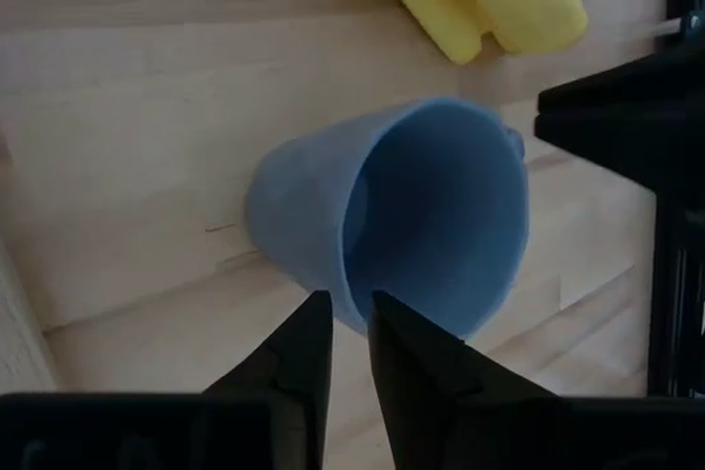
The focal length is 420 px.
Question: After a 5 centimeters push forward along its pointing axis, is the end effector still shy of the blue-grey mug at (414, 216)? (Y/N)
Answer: Y

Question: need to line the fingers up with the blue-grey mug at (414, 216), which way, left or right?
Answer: right

